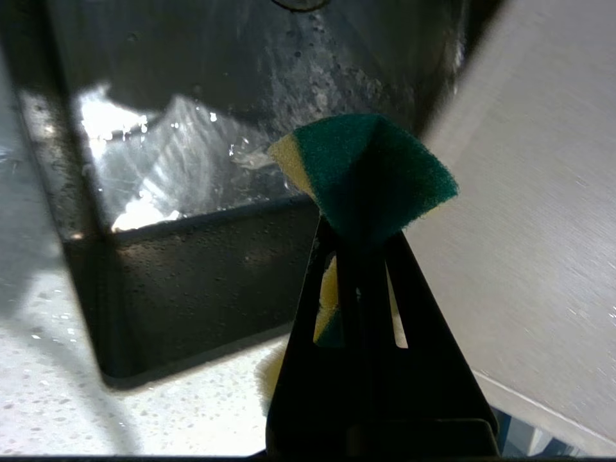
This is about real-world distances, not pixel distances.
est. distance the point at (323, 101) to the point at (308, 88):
1.0 in
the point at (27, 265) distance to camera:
7.9 in
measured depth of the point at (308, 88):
18.8 in
